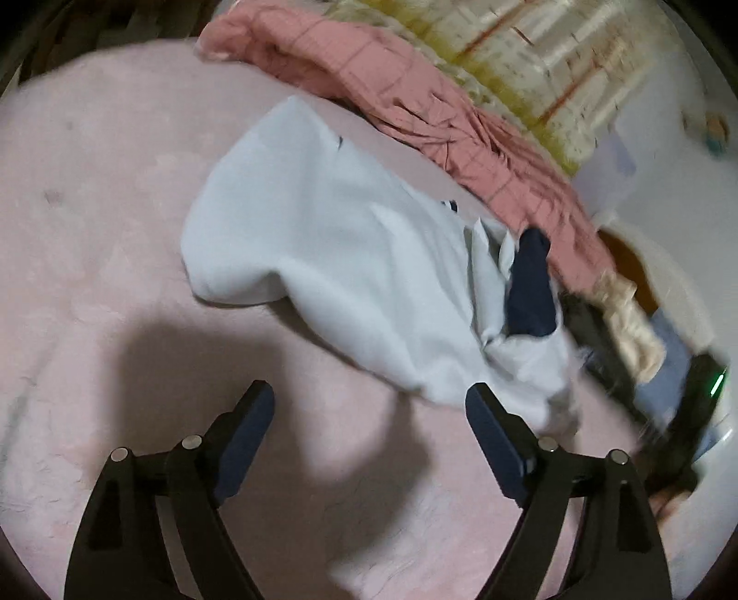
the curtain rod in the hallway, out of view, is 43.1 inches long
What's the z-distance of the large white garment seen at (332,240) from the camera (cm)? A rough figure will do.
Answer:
14
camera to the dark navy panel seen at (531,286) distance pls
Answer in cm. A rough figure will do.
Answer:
27
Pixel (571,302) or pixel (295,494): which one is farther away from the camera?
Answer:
pixel (571,302)
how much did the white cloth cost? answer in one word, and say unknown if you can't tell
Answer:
unknown
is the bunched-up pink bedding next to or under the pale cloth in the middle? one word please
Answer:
next
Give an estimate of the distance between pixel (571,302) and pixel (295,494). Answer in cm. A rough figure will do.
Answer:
69
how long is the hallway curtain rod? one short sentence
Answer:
the hallway curtain rod is 43.1 inches long.
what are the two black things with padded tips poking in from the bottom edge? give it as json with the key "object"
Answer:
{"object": "gripper fingers"}
